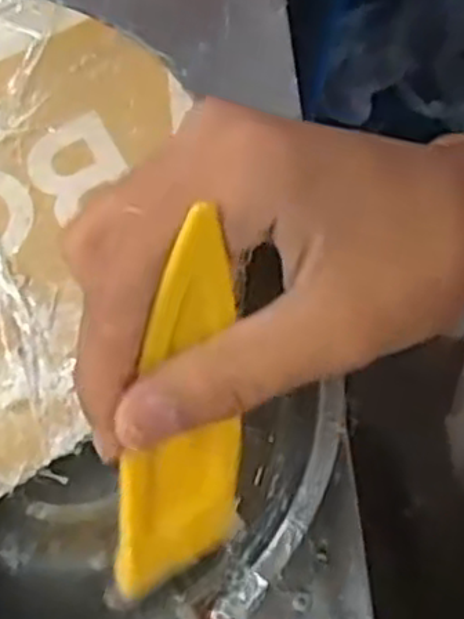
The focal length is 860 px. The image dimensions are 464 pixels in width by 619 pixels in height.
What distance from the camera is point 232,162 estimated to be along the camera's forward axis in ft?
0.661

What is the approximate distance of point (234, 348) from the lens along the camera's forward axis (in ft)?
0.680

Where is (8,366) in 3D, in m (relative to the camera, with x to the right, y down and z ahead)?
(-0.076, 0.019, 0.297)

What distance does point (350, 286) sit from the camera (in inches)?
8.23

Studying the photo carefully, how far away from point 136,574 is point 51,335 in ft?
0.290

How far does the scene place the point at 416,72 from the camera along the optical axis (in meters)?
1.199

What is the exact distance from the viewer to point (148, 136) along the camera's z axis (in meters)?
0.323

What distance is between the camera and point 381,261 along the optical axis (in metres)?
0.210

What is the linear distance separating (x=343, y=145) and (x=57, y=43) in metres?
0.170

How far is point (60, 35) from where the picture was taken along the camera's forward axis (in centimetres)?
33.6

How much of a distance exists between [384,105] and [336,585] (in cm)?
98.0

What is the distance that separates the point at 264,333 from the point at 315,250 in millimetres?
24

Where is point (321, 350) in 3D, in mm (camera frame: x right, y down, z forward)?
(22, 10, 210)

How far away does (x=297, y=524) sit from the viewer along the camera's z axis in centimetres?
28.3

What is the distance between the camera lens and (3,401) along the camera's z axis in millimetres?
294

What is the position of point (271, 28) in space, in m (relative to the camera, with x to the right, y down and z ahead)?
(0.019, -0.133, 0.406)

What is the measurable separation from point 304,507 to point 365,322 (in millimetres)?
96

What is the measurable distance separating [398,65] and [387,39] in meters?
0.039
